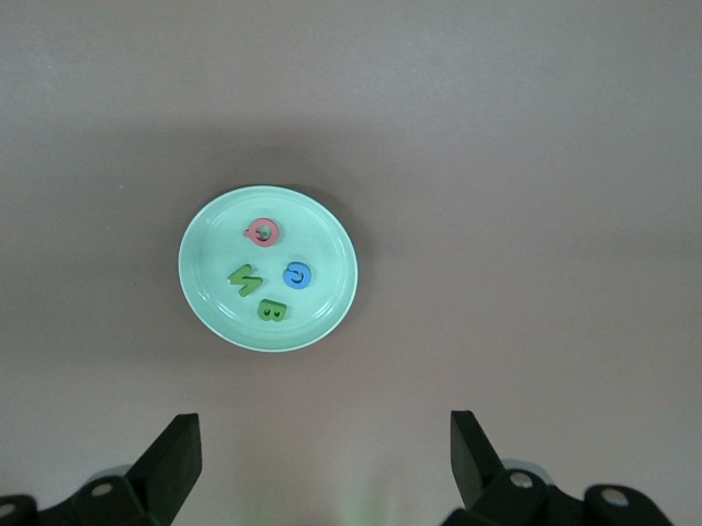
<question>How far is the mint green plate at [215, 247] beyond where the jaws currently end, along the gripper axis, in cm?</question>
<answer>Around 32.7 cm to go.</answer>
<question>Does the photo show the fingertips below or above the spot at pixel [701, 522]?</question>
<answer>The fingertips appear above the spot at pixel [701, 522] in the photo.</answer>
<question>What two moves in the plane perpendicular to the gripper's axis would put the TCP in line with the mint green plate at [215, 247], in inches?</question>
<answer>Aligning the claw with the mint green plate at [215, 247] in the tool frame takes 5.6 in left and 1.7 in up.</answer>
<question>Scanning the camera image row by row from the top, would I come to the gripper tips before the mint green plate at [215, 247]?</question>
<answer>No.</answer>
